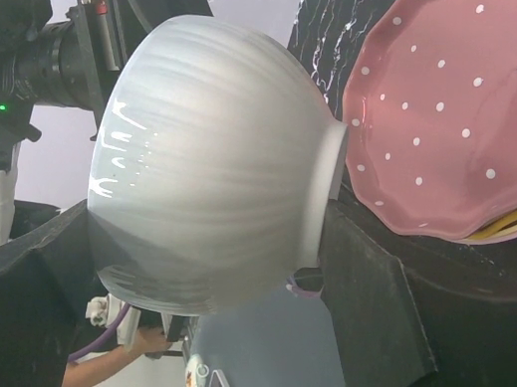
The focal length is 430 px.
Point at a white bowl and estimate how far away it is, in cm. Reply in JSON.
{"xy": [219, 153], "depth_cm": 12.4}
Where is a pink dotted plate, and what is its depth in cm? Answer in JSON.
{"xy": [468, 89], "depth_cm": 29.3}
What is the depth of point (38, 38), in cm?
26.8
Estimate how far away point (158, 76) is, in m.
0.13
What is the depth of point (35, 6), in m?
0.26
